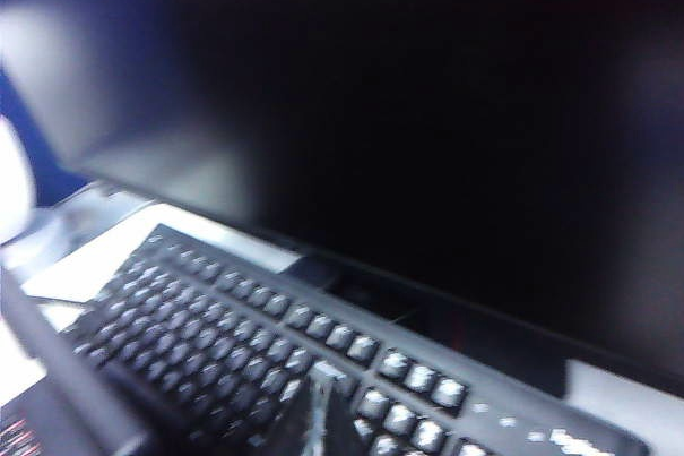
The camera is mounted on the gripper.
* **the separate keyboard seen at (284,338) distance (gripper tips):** 28.7 cm
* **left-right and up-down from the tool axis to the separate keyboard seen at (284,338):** 5.5 cm to the left / 20.6 cm down
